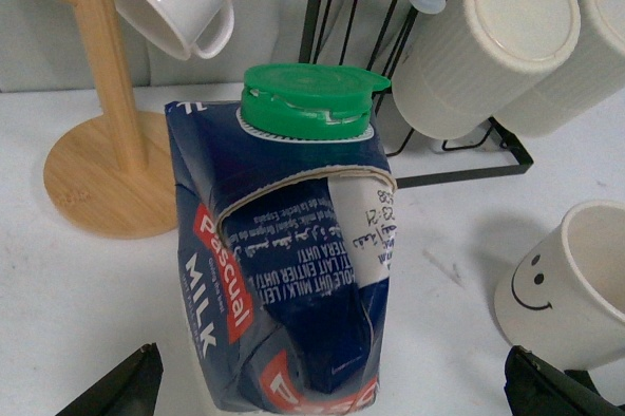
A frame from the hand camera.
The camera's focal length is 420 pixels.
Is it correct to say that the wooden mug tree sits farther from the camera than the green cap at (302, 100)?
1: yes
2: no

1

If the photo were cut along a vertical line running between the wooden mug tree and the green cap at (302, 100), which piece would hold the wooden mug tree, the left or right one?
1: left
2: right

1

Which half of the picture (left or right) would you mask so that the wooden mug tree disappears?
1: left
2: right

1

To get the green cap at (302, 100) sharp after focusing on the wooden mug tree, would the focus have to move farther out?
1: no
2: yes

1

